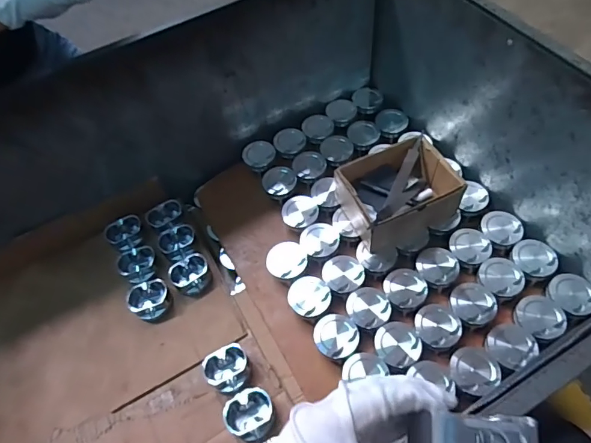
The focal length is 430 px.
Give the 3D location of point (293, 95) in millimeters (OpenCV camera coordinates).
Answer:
(-4, -284, 952)

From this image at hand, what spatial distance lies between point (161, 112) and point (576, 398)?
3.594 ft

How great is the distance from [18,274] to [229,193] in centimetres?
46.6

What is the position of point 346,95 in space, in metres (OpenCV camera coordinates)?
(0.124, -0.307, 1.034)

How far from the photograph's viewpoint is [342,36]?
34.89 inches

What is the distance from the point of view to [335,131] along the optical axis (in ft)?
3.27

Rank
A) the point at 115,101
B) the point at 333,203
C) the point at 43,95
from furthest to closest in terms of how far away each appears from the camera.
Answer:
the point at 333,203 → the point at 115,101 → the point at 43,95

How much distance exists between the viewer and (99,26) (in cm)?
168.0

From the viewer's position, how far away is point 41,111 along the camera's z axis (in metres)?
0.71

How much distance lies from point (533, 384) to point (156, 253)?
2.356 ft

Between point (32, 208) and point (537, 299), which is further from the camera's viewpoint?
point (32, 208)

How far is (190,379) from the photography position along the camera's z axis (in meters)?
0.77

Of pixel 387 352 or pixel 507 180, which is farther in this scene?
pixel 507 180

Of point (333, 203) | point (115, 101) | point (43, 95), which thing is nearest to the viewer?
point (43, 95)

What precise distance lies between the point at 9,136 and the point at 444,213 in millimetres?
781

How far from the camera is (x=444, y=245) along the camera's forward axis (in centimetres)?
83.7

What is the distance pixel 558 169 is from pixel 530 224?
0.14 m

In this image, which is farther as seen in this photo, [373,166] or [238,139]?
[238,139]

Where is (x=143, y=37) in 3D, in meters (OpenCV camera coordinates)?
(-0.246, -0.298, 0.687)

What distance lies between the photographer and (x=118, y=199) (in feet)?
2.97

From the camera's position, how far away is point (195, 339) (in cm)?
80.1

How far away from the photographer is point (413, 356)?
70.0 cm

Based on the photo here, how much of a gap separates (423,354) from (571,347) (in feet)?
1.18
